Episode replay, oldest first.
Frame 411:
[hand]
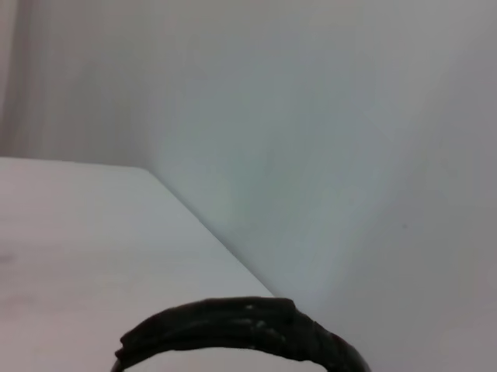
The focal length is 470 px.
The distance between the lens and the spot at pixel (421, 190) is 421 mm.
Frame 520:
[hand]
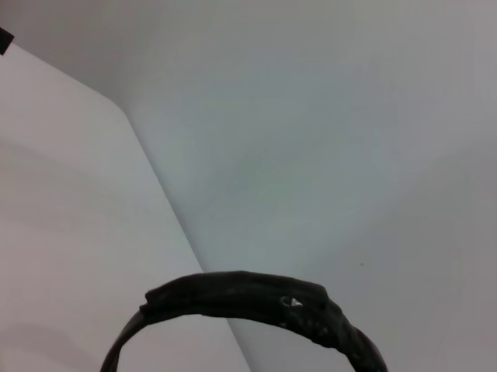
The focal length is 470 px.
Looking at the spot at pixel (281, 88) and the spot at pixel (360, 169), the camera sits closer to the spot at pixel (360, 169).
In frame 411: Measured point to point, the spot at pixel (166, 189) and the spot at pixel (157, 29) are 259 mm apart.
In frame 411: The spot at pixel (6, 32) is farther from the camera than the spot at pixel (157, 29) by 461 mm.
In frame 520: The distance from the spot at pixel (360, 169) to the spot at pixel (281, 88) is 157 mm.
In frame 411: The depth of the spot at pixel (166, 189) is 723 mm.
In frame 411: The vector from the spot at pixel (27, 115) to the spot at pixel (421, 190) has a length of 1126 mm.
